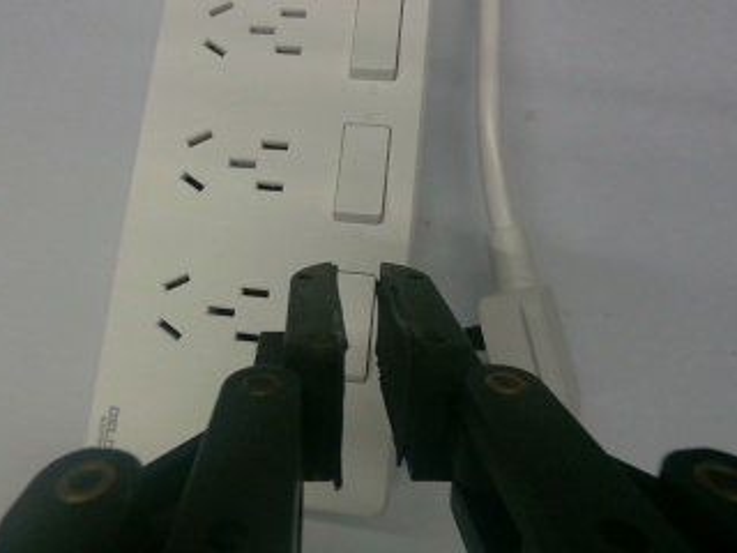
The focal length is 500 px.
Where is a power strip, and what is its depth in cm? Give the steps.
Position in the image: (277, 167)
Endpoints: (122, 233), (407, 258)
Apparent span = √((407 - 122)² + (258 - 233)²) = 286 px
True span ≈ 8.4 cm
Depth = focal length · true span / apparent span = 500 · 8.4 / 286 = 14.7 cm
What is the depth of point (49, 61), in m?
0.190
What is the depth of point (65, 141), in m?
0.184
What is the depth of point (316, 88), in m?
0.150
